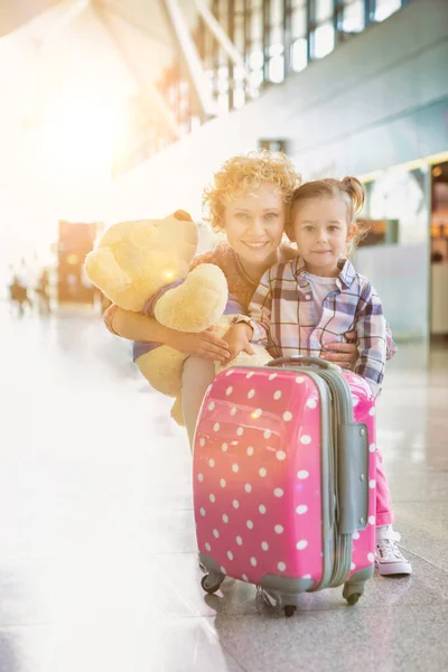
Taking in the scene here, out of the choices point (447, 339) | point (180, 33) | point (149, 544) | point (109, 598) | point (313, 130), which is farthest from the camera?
point (180, 33)

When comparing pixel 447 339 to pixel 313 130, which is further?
pixel 313 130

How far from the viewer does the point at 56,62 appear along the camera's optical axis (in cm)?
4550

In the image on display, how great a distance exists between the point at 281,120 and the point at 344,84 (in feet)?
14.0

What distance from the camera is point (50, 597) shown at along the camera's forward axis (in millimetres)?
2883

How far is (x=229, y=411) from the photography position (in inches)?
107

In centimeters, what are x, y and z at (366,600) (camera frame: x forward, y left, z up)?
(287, -44, -81)

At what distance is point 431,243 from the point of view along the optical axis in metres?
18.2

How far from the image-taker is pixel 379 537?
3.23 metres

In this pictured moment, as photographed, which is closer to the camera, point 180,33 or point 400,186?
point 400,186

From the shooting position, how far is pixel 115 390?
8.76 m

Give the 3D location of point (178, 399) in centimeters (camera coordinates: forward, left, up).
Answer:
(337, 16, -23)

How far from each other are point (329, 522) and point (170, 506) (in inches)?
65.9

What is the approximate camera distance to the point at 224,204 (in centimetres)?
327

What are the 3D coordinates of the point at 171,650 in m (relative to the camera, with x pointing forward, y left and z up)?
(2.44, 0.14, -0.82)

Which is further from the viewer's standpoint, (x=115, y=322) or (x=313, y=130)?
(x=313, y=130)

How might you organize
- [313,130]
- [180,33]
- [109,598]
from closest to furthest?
[109,598] < [313,130] < [180,33]

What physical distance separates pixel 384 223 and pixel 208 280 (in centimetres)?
1678

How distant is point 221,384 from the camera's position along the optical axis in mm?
2816

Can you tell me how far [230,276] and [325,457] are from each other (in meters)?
0.98

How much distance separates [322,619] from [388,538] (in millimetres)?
627

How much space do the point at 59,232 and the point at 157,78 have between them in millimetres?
9808

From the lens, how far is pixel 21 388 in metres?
8.81
